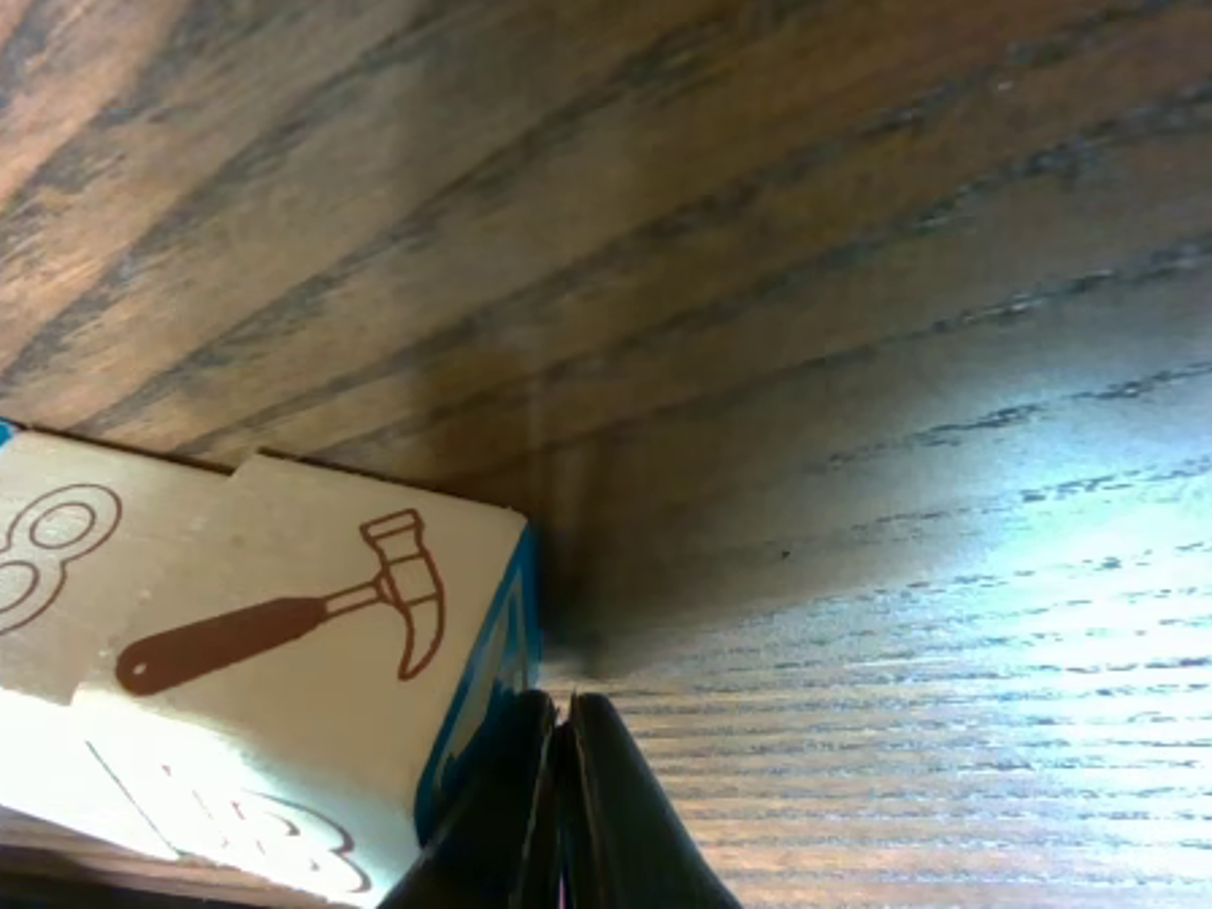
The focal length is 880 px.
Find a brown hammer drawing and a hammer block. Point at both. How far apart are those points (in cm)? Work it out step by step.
Brown hammer drawing: pixel (182, 653), depth ~ 7.5 cm
Hammer block: pixel (290, 745), depth ~ 6.9 cm
Gap in the image plane ~ 1.2 cm
Depth gap = 7.5 - 6.9 = 0.6 cm
Straight-line distance = sqrt(gap in the image plane**2 + depth gap**2) = sqrt(1.2**2 + 0.6**2) = 1.3 cm
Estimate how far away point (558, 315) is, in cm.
6.8
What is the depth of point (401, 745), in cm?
6.8
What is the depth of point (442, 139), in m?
0.06
